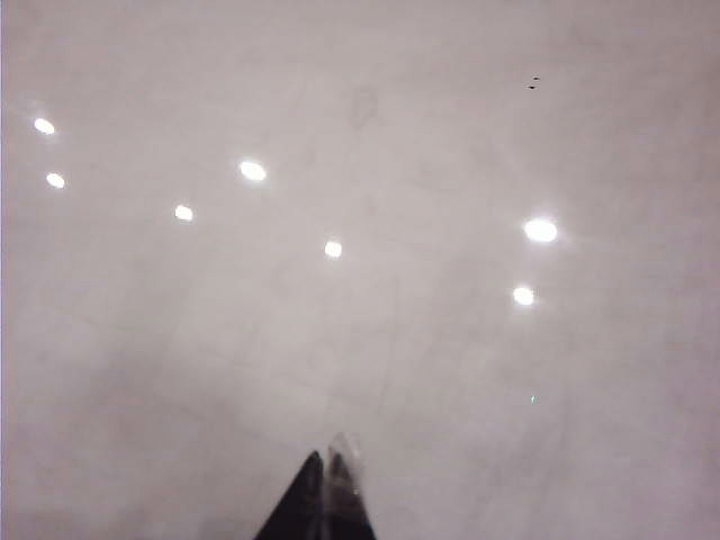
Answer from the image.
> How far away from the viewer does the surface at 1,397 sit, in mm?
The depth is 319 mm.
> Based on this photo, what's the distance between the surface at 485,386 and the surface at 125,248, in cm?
I get 24.4 cm.
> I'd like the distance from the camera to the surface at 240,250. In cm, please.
Roughly 32.7 cm.
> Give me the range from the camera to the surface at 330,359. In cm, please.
30.0 cm, roughly.
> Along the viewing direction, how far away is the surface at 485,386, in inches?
11.1 in.
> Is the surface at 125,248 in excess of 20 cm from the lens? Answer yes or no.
Yes
